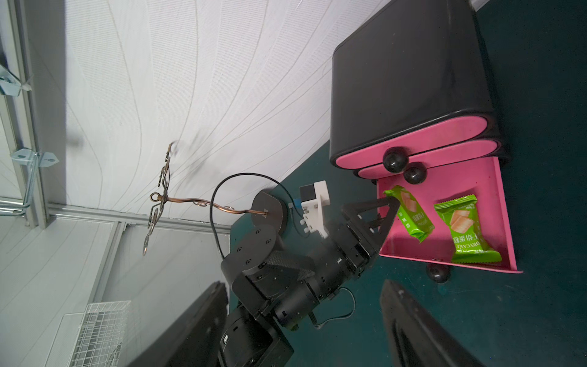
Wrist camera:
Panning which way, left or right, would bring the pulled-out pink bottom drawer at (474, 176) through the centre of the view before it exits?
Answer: right
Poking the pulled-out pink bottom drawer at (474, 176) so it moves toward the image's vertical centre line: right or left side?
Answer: right
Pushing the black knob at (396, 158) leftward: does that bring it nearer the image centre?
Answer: yes
